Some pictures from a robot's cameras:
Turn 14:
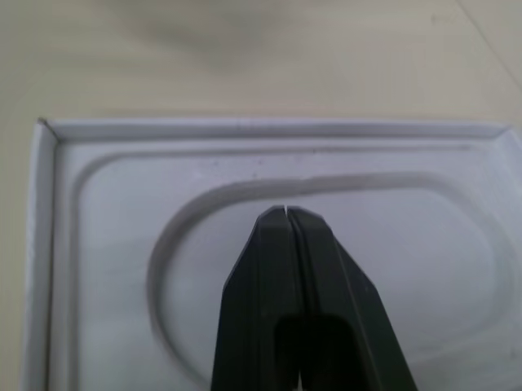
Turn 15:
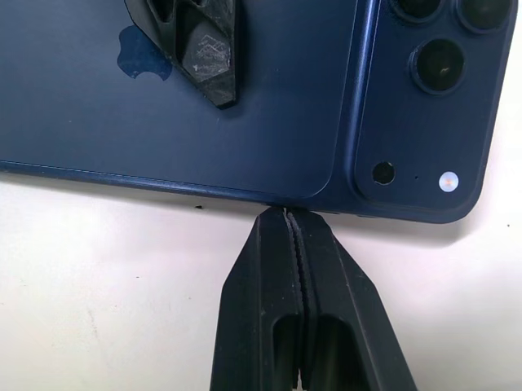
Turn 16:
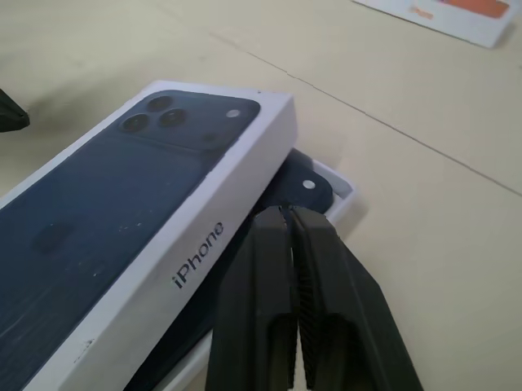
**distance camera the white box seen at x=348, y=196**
I'd estimate 183 mm.

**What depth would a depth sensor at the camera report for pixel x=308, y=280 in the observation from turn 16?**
Maybe 66 mm.

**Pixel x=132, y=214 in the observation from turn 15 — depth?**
About 102 mm.

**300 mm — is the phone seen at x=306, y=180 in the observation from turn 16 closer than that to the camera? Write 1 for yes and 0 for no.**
1

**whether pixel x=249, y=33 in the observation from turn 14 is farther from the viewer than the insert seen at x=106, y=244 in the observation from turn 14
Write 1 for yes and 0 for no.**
1

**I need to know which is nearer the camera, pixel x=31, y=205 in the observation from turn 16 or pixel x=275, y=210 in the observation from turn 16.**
That would be pixel x=275, y=210 in the observation from turn 16.

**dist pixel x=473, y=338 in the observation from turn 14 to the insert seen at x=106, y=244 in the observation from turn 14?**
Roughly 122 mm in a straight line.

